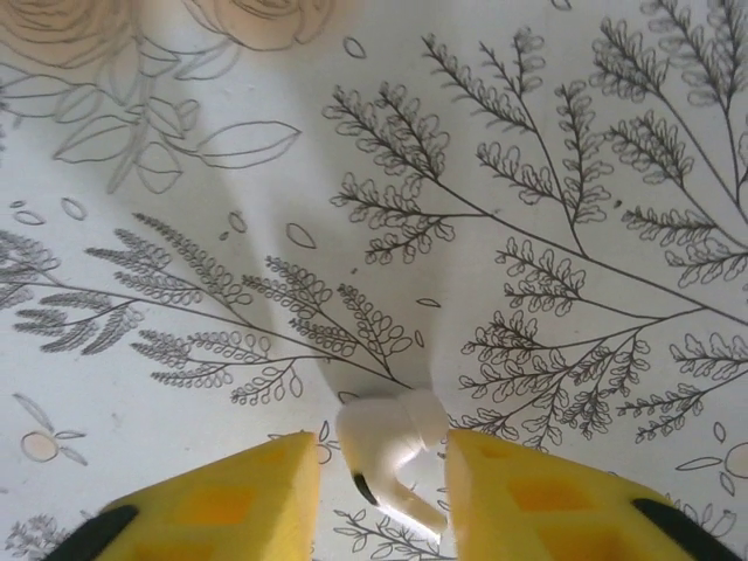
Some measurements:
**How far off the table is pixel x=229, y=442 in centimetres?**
Its height is 0.0 cm.

